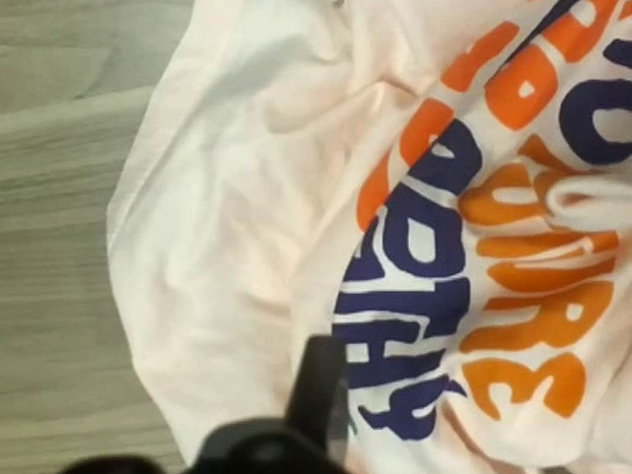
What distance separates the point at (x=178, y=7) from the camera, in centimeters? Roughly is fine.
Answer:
34 centimeters
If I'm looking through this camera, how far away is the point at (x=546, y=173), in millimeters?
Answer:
232 millimeters
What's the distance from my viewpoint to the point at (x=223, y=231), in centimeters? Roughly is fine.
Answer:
33 centimeters
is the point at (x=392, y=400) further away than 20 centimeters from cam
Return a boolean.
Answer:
True
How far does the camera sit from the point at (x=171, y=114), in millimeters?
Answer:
346 millimeters
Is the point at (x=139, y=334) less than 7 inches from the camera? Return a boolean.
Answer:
False
